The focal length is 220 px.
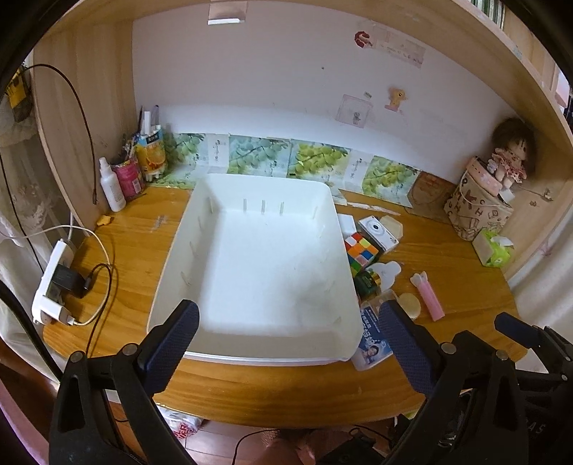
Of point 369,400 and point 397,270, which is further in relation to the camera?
point 397,270

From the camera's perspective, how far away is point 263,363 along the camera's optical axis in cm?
24.8

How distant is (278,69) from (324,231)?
0.359 metres

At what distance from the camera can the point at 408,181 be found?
560 millimetres

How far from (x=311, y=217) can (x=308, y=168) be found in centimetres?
17.0

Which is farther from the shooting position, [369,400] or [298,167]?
[298,167]

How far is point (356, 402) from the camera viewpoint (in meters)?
0.231

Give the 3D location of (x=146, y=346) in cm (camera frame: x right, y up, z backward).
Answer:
(-5.4, -4.4, -6.4)

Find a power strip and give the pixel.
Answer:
(48, 283)

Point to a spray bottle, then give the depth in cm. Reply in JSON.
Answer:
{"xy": [111, 186], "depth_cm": 36.4}

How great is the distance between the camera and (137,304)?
28.3 cm

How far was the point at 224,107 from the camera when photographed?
0.446m

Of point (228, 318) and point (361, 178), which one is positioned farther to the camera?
point (361, 178)

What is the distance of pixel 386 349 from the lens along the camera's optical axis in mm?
260

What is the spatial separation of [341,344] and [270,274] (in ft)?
0.525

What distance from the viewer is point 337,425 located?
0.206 metres

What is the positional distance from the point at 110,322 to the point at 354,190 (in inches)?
24.53

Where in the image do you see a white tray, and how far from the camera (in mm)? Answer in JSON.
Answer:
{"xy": [250, 352], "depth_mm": 268}

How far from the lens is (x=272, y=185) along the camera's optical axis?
1.353ft

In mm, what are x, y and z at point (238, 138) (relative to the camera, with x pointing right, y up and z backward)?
(-119, 234, -505)
